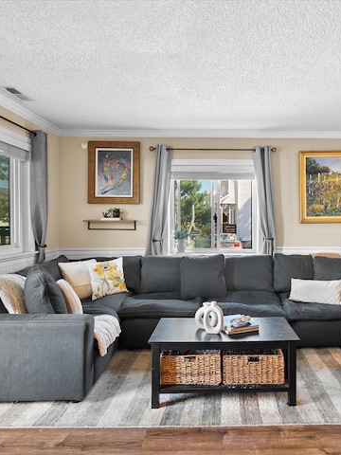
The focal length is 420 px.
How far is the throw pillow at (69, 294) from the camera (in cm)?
352.0
